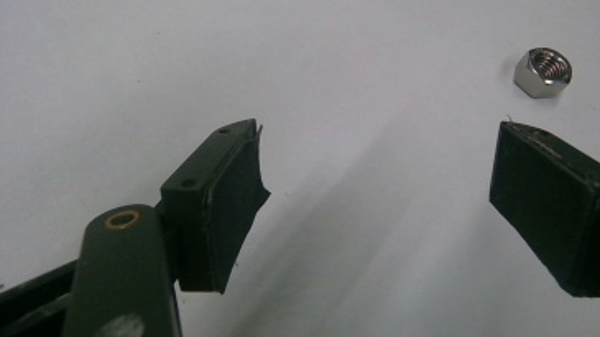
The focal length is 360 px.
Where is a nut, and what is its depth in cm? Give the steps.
Location: (544, 69)
Edge pixels: (525, 91), (561, 55)
Size in pixels = √((561 − 525)² + (91 − 55)²) = 51 px
Real size ≈ 2.2 cm
Distance from the camera = focal length × real size ÷ size in pixels = 360 × 2.2 ÷ 51 = 15.5 cm
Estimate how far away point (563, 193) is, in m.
0.072
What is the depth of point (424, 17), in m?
0.187
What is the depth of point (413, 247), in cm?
12.9
